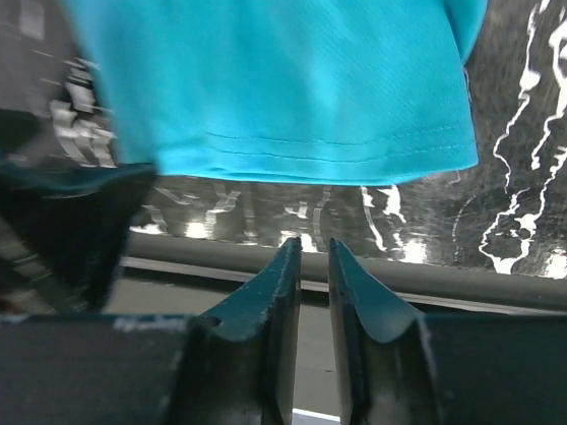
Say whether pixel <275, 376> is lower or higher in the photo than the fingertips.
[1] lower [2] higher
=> 1
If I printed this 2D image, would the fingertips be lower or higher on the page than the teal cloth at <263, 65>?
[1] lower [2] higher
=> 1
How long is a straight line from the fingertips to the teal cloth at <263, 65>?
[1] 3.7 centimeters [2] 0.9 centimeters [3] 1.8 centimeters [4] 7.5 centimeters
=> 4
